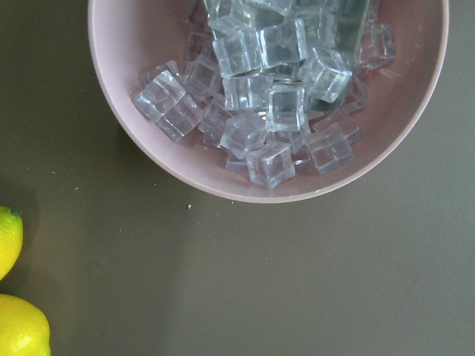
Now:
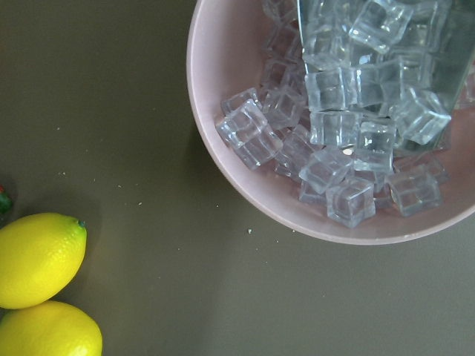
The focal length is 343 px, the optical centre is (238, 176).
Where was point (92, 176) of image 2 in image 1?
[24, 164]
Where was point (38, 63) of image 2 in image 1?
out of view
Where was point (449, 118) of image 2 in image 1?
[350, 74]
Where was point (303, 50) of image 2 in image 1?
[208, 16]
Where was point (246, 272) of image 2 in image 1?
[190, 247]
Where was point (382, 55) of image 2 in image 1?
[285, 17]
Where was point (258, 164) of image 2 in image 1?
[182, 136]
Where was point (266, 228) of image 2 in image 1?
[205, 202]
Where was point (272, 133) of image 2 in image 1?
[193, 103]
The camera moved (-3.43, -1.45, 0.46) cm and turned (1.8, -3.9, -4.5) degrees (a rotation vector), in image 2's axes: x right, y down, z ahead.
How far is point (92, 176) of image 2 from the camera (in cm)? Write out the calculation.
In image 1: (24, 164)
Lens distortion: small
With the camera's turn undone = (24, 164) rotated by (-1.8, 3.9, 4.5) degrees = (56, 160)
Parallax in x = 56 - 92 = -36 px
Pixels from centre = 56 - 238 = -182 px
Depth = (focal length * move right - pixels from centre * move ahead) / parallax = (343 * (-3.43) - (-182) * 0.46) / (-36) = (-1176.49 - (-83.72)) / (-36) = -1092.77 / (-36) = 30.4 cm
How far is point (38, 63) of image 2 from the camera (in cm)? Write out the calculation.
In image 1: out of view, so can't triangulate
Depth: about 30.2 cm
